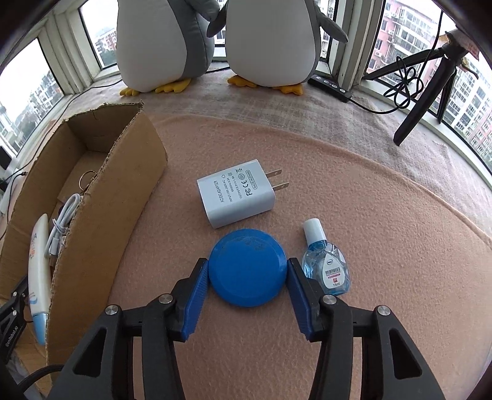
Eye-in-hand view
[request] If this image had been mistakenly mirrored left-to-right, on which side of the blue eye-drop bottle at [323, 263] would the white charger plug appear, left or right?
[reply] Right
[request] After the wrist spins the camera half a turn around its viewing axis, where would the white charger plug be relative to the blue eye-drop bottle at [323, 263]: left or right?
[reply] Right
